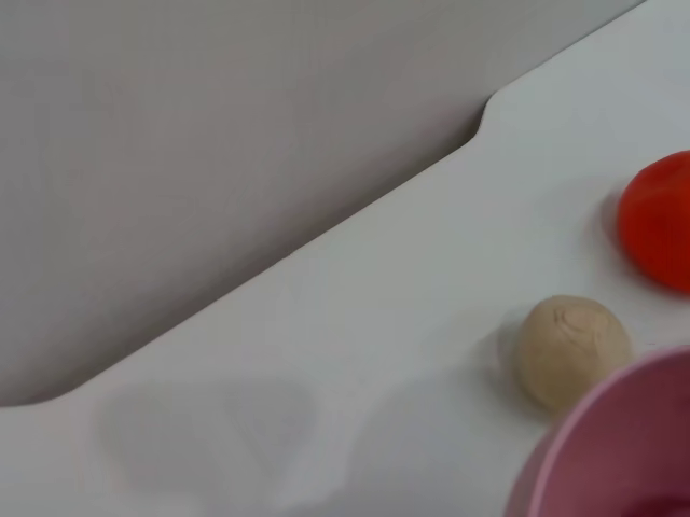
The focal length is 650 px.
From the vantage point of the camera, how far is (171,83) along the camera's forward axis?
0.281m

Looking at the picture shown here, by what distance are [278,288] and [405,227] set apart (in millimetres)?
91

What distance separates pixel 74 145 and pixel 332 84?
0.467ft

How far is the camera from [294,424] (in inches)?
13.26

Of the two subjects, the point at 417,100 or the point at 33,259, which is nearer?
the point at 33,259

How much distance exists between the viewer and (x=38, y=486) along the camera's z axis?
1.032 feet

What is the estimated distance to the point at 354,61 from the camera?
35.4 centimetres

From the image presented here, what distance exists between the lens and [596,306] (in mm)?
338

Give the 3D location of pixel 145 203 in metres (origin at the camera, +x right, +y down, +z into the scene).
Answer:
(-0.094, -0.028, 0.321)

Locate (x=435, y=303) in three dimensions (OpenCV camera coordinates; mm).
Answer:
(57, 24, 383)

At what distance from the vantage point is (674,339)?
1.232 ft

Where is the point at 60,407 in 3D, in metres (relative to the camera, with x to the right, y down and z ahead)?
(-0.141, 0.075, 0.338)

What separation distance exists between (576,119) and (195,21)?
12.19 inches

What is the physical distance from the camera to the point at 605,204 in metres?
0.431

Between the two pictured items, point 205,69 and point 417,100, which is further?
point 417,100

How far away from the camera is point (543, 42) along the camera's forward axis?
48.9cm

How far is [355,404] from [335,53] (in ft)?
0.599

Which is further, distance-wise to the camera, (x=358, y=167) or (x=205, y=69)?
(x=358, y=167)

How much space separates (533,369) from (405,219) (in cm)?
13.1

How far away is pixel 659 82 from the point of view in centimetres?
50.3

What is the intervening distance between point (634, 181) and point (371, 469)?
0.795 feet
